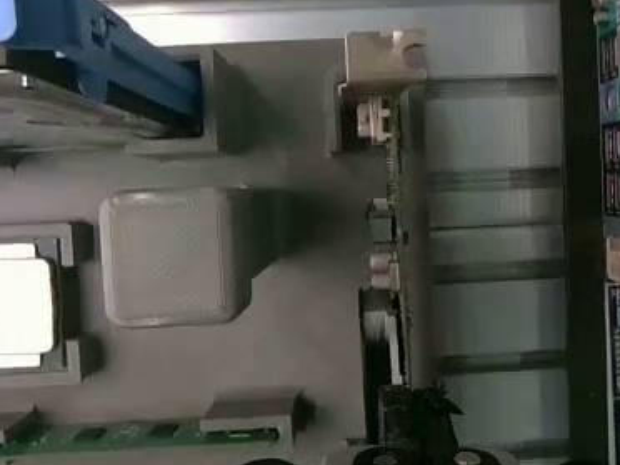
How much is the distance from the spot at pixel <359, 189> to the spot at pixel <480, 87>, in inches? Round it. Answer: 3 inches
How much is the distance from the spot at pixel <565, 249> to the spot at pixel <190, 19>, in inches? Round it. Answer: 7 inches
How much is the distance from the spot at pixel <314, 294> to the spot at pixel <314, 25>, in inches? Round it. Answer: 4 inches
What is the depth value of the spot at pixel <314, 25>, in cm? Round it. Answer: 28 centimetres
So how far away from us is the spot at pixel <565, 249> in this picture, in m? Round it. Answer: 0.26 metres
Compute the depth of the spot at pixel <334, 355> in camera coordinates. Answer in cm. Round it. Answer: 28 centimetres
